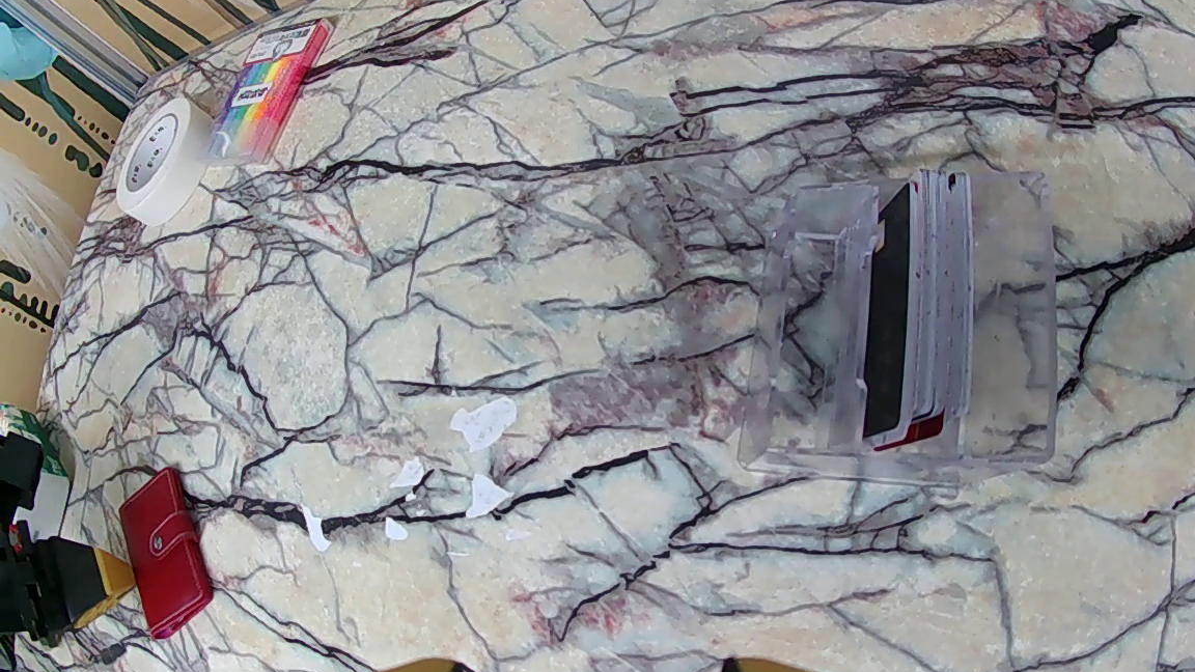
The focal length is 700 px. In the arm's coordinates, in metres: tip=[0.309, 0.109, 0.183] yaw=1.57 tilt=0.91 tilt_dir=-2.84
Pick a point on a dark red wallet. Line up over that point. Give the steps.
Dark red wallet: at (172, 582)
Going straight down, the gripper lands at: (779, 577)
Offset right in the image ~ -0.370 m
Offset up in the image ~ -0.029 m
Image right, in the arm's axes = (cos(yaw), sin(yaw)) = (cos(1.57), sin(1.57)) = (0.001, 1.000)
Image up, in the arm's axes = (-sin(yaw), cos(yaw)) = (-1.000, 0.001)
Move = offset right * image right + offset up * image up = -0.370 * (0.001, 1.000) + (-0.029) * (-1.000, 0.001) = (0.029, -0.370) m
Goal = tip + move = (0.309, 0.109) + (0.029, -0.370) = (0.338, -0.261) m
Length of the move = sqrt(0.029**2 + (-0.370)**2) = 0.371 m
Lined up to begin with (within 0.02 m)? 0.371 >= 0.02, so no
